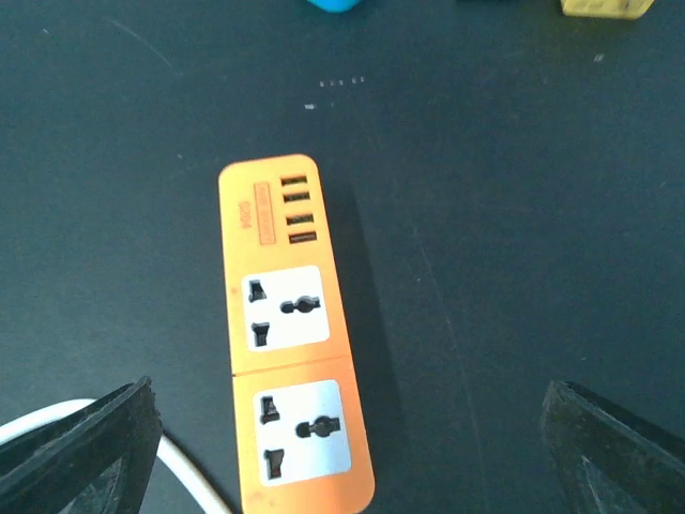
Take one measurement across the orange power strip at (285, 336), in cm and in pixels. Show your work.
True size ≈ 4.8 cm
Opposite edges: (230, 341), (346, 332)
Size in the image = √((346 - 230)² + (341 - 332)²) = 116 px
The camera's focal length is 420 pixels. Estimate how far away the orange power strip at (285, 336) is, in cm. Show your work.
Distance = focal length · true size / size in the image = 420 · 4.8 / 116 = 17.4 cm
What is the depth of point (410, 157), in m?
0.249
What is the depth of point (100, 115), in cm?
25.9
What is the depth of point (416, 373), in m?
0.198
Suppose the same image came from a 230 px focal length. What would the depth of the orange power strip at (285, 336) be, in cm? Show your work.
Distance = focal length · true size / size in the image = 230 · 4.8 / 116 = 9.5 cm
